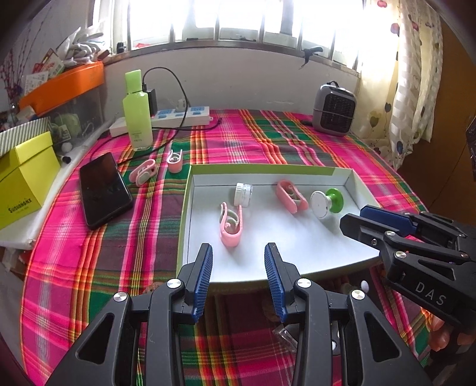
in camera coordinates (x forward, y left, z up), what is the position of the small grey heater? use mm. (365, -241, 241)
Hey, could you tell me where the pink clip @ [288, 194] sits relative to the gripper camera? Give me x, y, z in mm, with the axes defined as x forward, y left, z up. (220, -62, 8)
